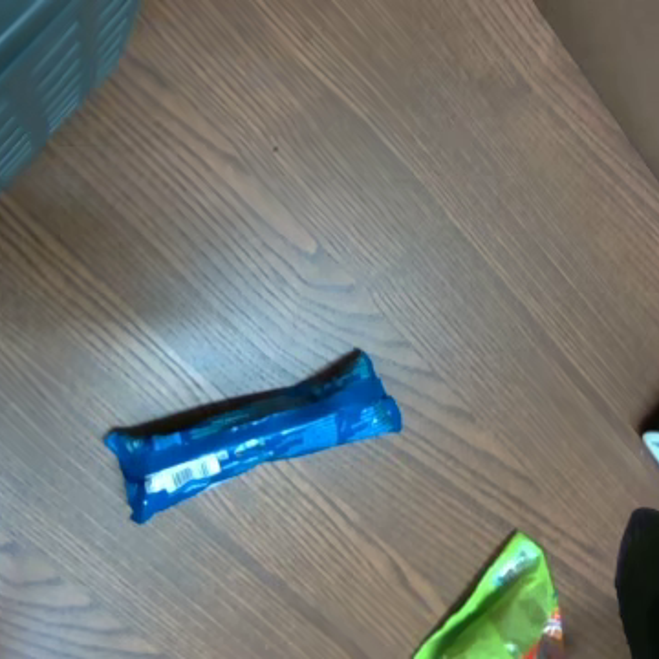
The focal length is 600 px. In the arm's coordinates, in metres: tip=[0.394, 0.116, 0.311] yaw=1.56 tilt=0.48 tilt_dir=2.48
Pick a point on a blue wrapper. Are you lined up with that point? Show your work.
Blue wrapper: at (334, 410)
Going straight down, the gripper lands at: (154, 342)
Offset right in the image ≈ 0.114 m
Offset up in the image ≈ -0.045 m
Image right, in the arm's axes = (cos(yaw), sin(yaw)) = (cos(1.56), sin(1.56)) = (0.011, 1.000)
Image up, in the arm's axes = (-sin(yaw), cos(yaw)) = (-1.000, 0.011)
Move = offset right * image right + offset up * image up = 0.114 * (0.011, 1.000) + (-0.045) * (-1.000, 0.011) = (0.046, 0.114) m
Target = tip + move = (0.394, 0.116) + (0.046, 0.114) = (0.440, 0.230) m
Length of the move = sqrt(0.046^2 + 0.114^2) = 0.123 m
Lined up (within 0.02 m)? 0.123 >= 0.02, so no
